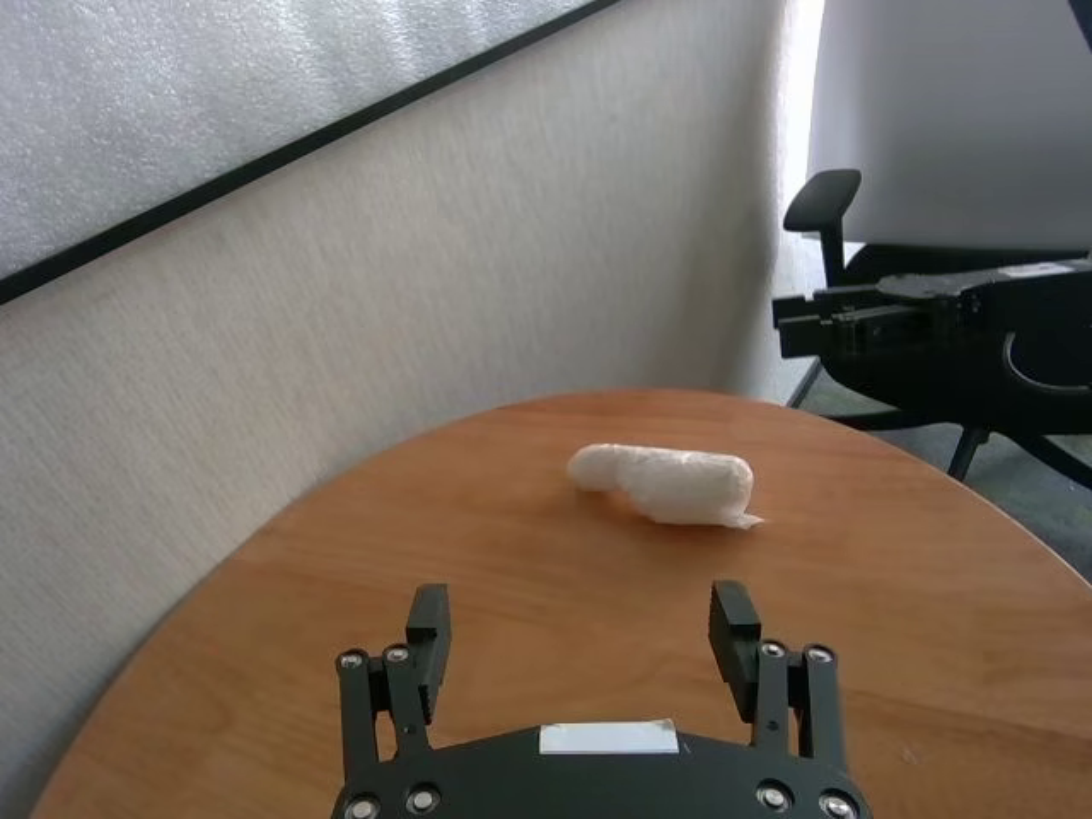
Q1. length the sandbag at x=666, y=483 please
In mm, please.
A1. approximately 125 millimetres

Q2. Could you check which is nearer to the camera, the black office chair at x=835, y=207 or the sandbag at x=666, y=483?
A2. the sandbag

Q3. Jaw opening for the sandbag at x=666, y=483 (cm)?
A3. approximately 4.7 centimetres

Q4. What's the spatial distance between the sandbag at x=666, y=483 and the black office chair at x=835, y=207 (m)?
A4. approximately 0.888 metres

